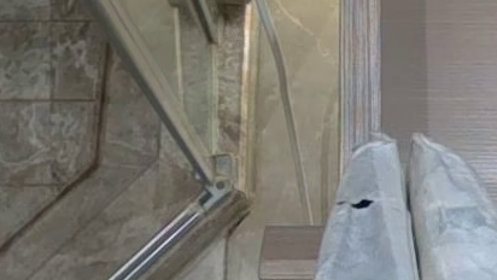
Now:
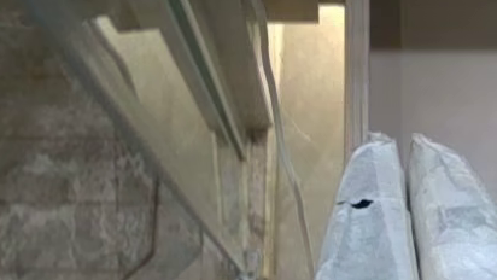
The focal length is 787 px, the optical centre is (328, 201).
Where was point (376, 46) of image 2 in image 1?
out of view
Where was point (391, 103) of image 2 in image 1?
out of view
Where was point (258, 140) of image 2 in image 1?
[233, 18]
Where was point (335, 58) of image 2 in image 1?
out of view
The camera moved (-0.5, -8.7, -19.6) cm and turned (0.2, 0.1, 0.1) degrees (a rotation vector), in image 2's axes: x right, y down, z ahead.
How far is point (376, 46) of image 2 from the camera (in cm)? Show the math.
In image 1: out of view, so can't triangulate
Depth by eye: about 67.6 cm
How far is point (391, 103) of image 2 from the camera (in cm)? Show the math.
In image 1: out of view, so can't triangulate
Depth by eye: about 66.4 cm
